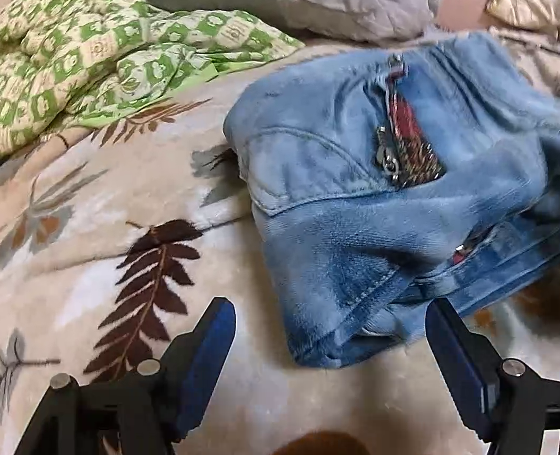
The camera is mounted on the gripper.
Q1. Given the folded light-blue jeans located at (356, 182) and the leaf-print blanket located at (65, 225), return the one closer to the camera. Reply in plain English.
A1. Closer: the folded light-blue jeans

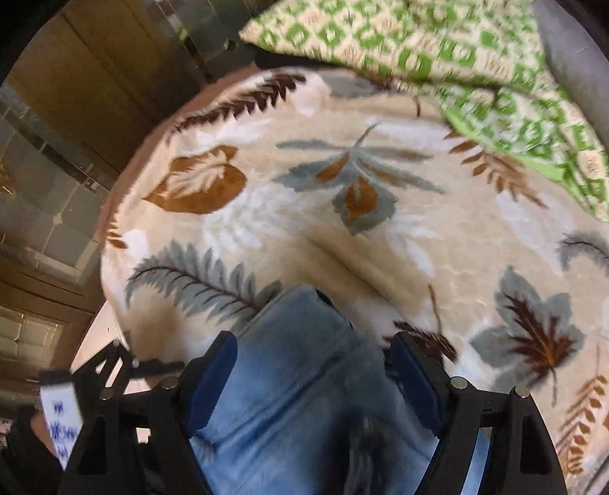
Q2. Given pixel (438, 91) and pixel (172, 368), return the one closer to the camera. Reply in plain English.
A2. Closer: pixel (172, 368)

